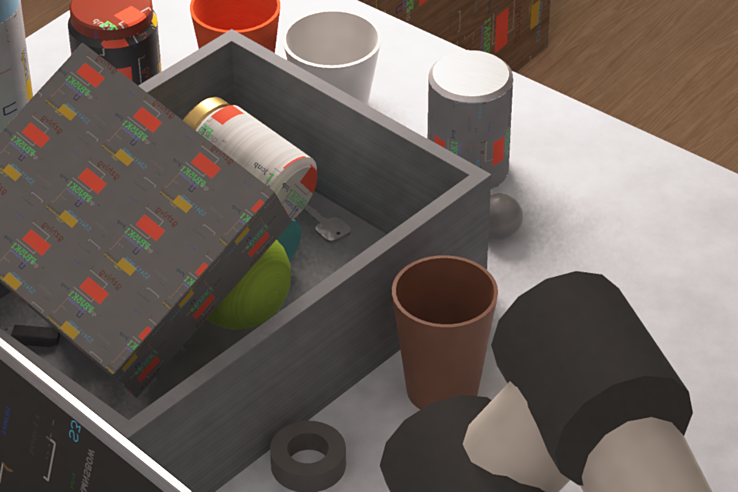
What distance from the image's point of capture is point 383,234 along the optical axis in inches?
74.21

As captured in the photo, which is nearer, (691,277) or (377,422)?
(377,422)

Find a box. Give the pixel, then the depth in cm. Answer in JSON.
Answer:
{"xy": [123, 219], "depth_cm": 163.6}

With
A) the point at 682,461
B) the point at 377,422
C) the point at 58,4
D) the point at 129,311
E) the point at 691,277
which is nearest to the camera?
the point at 682,461

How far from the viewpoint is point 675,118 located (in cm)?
347.9

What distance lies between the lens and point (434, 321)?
173.7 centimetres

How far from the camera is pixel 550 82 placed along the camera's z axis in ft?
11.650

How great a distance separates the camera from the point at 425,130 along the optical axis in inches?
78.71

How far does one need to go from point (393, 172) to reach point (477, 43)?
161.5cm

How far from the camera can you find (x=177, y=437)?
1589mm

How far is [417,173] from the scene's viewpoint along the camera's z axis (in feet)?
5.938

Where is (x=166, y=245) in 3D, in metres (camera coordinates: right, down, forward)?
(-0.152, 0.000, 1.621)

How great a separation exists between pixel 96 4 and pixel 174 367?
39.2 cm

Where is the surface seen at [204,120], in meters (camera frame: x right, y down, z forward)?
(-0.135, -0.104, 1.787)

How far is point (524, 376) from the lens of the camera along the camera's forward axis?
134.2 cm

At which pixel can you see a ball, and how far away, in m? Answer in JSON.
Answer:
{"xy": [504, 216], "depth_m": 1.857}

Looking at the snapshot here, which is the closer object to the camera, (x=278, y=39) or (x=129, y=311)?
(x=129, y=311)

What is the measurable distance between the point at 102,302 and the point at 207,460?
0.143 meters

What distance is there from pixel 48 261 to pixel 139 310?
8.5cm
